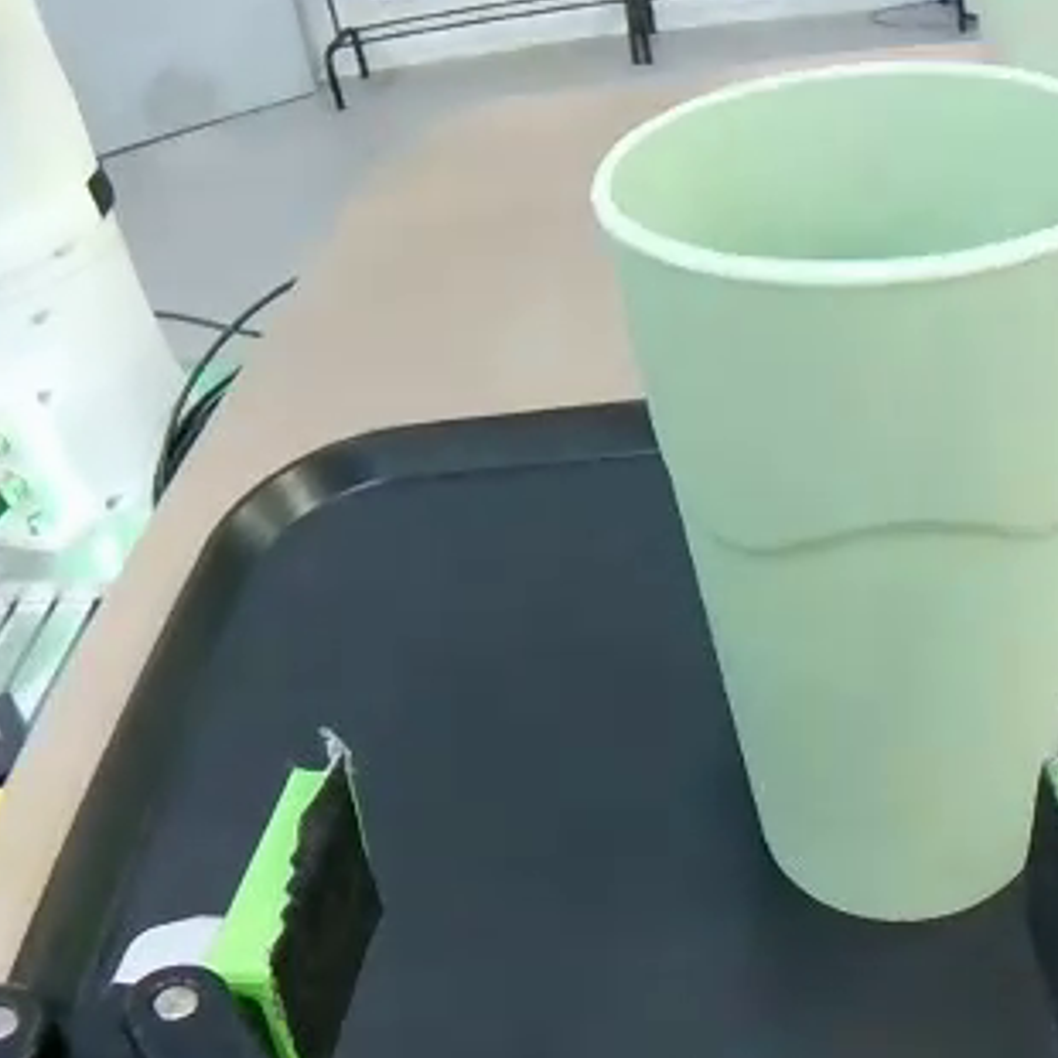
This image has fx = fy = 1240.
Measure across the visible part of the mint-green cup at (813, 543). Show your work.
Real size ≈ 15.4 cm
Endpoints: (761, 824), (903, 65)
Size in the image = √((903 − 761)² + (824 − 65)²) = 772 px
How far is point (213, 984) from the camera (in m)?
0.095
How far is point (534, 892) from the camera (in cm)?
26.8
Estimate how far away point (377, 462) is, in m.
0.414
